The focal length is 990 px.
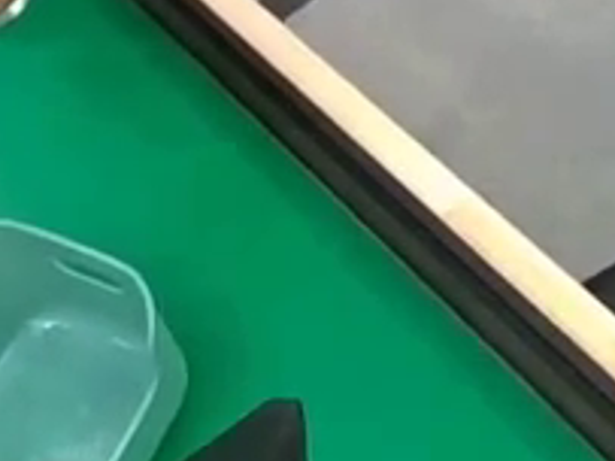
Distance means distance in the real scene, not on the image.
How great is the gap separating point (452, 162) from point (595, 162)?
20.6 cm

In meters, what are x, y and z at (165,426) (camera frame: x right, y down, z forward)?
(-0.054, 0.076, 0.388)

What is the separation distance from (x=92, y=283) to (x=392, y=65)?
1.210m

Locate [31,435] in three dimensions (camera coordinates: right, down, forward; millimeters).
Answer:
(-110, 83, 411)

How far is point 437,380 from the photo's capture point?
37.7 cm

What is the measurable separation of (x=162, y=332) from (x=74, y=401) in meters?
0.074

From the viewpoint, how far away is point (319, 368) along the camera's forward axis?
1.292 feet

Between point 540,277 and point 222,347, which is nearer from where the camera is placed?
point 540,277

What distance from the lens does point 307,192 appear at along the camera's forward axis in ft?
1.437

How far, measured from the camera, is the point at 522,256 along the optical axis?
38.4cm

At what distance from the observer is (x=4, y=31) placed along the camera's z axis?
1.784 feet

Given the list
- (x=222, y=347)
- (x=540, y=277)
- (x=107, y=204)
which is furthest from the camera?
(x=107, y=204)

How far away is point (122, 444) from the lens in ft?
1.178

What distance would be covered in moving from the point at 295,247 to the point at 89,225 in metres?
0.101

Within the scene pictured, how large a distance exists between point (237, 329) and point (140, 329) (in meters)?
0.039

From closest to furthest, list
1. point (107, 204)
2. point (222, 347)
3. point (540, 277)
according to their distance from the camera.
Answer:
1. point (540, 277)
2. point (222, 347)
3. point (107, 204)

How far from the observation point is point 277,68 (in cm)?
46.3

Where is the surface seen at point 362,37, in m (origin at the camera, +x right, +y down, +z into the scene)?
(0.092, -0.307, 1.601)

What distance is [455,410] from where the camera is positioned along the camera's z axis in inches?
14.49

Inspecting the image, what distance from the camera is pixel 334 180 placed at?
0.427 metres

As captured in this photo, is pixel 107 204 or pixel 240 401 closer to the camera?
pixel 240 401

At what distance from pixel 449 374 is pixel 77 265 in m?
0.149
